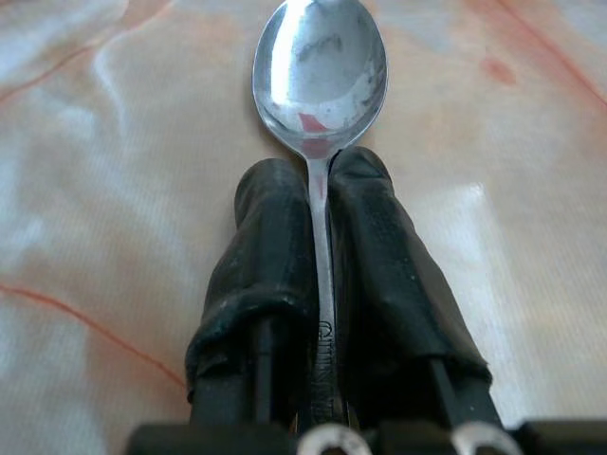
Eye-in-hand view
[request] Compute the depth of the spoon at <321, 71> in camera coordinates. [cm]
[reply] Approximately 10.8 centimeters
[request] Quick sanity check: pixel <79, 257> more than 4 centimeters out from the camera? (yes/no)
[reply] Yes
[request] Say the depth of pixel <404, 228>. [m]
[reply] Approximately 0.067 meters
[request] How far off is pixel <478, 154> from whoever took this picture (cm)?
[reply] Approximately 11.1 centimeters
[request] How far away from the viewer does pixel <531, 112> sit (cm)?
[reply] Approximately 11.9 centimeters
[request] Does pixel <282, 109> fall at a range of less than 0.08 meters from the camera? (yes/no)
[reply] No
